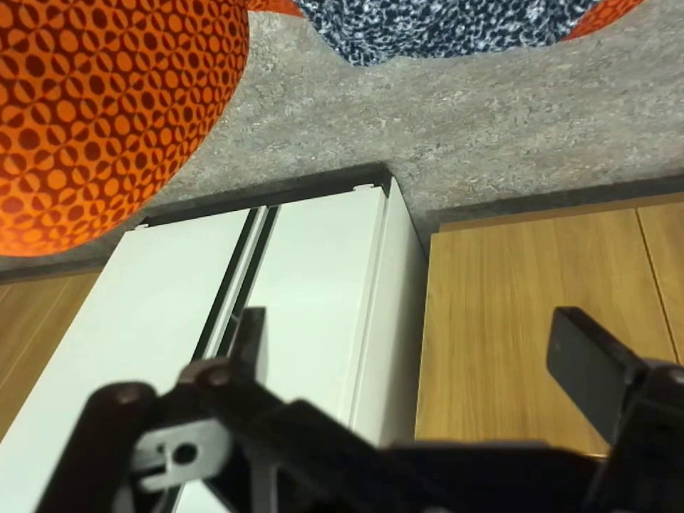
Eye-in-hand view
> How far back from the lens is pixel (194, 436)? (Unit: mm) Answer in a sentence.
The distance from the camera to pixel (194, 436) is 111 mm.
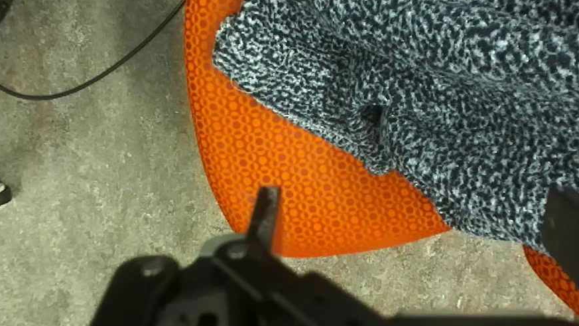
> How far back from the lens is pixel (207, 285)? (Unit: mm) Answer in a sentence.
The distance from the camera to pixel (207, 285) is 114 mm.
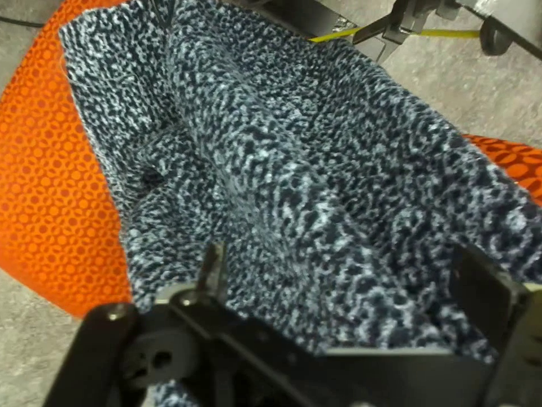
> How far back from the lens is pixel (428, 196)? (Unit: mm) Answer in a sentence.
The distance from the camera to pixel (428, 196) is 304 mm.
